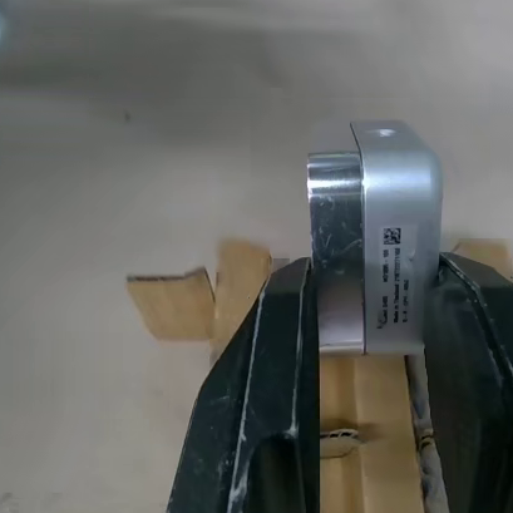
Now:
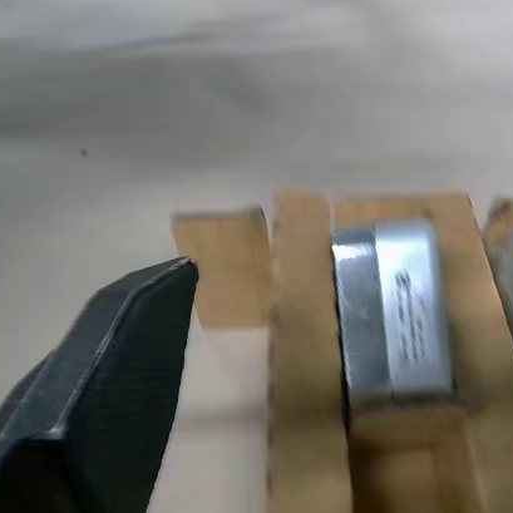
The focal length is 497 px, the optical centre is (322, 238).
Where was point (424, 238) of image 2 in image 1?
moved
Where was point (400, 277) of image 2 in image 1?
moved
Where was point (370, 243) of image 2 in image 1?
moved
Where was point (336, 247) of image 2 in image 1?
moved
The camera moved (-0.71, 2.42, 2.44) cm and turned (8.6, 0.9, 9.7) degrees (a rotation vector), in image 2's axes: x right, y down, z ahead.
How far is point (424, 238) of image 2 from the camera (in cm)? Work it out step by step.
Same point in image 1: it moved, so can't triangulate
Depth ≈ 11.7 cm
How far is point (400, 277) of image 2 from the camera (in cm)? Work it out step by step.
Same point in image 1: it moved, so can't triangulate
Depth ≈ 11.1 cm
